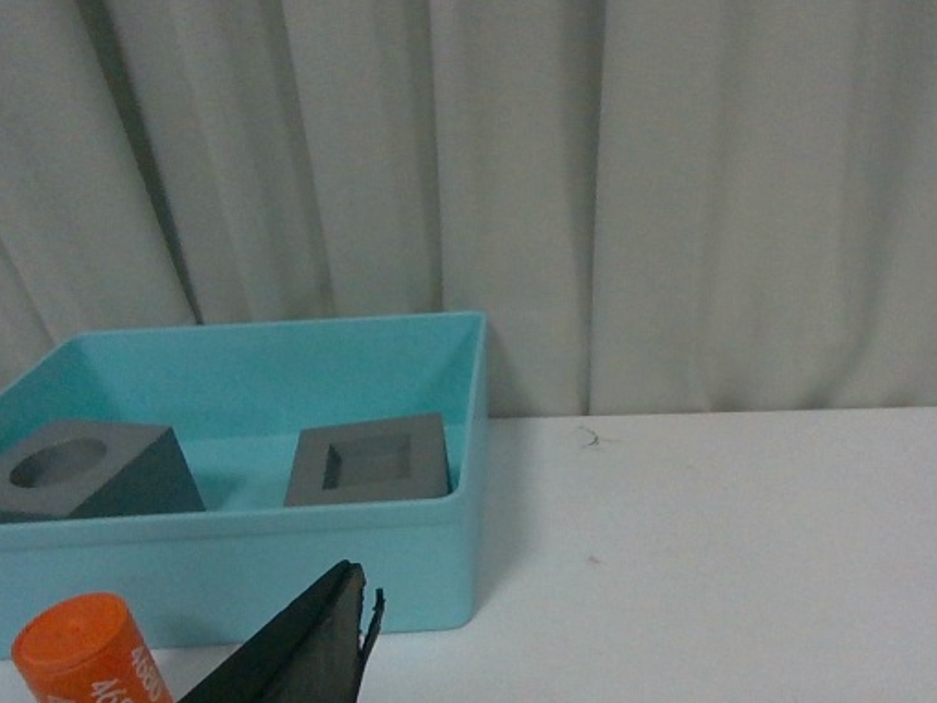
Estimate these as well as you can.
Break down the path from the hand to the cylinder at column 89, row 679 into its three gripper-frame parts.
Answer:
22.1cm left, 19.6cm down, 13.9cm forward.
